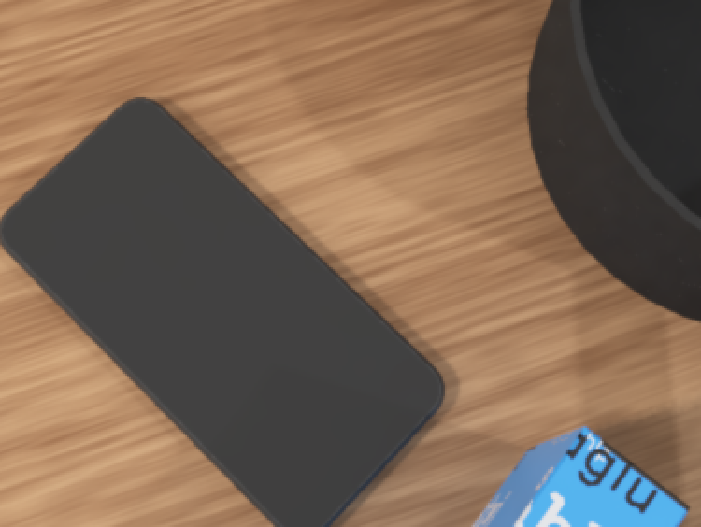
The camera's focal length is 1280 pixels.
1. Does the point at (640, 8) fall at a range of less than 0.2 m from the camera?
nope
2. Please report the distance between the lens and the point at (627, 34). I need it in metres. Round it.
~0.48 m
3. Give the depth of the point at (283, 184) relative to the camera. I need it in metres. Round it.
~0.47 m
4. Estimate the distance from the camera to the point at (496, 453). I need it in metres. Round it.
~0.45 m
